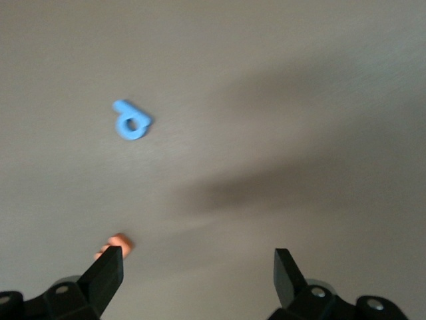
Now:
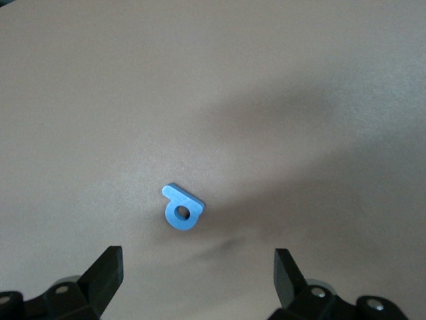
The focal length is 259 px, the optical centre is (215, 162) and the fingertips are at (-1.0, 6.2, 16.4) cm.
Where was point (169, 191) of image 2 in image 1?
[120, 105]
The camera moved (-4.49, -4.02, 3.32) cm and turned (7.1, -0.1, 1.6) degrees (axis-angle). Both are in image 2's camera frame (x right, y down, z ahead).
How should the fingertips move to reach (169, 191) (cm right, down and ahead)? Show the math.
Same point in image 1: (120, 105)
Lens distortion: small
With the camera's turn undone = (120, 105) rotated by (-7.1, 0.1, -1.6) degrees = (121, 141)
Parallax in y = 141 − 191 = -50 px
Pixels from centre = 141 − 162 = -21 px
Depth = (focal length × move down − pixels from centre × move ahead) / parallax = (259 × (-4.02) − (-21) × 3.32) / (-50) = (-1041.18 − (-69.72)) / (-50) = -971.46 / (-50) = 19.4 cm
Right of the camera = (x − centre x) × depth / focal length = (169 − 215) × 19.4 / 259 = -3.4 cm
Down from the camera = (y − centre y) × depth / focal length = (191 − 162) × 19.4 / 259 = 2.2 cm
Offset = (right, down, depth) − fingertips = (-3.4, 2.2, 19.4) − (-1.0, 6.2, 16.4) = (-2.4, -4.0, 3.0) cm
Would the fingertips close on that exact spot? no
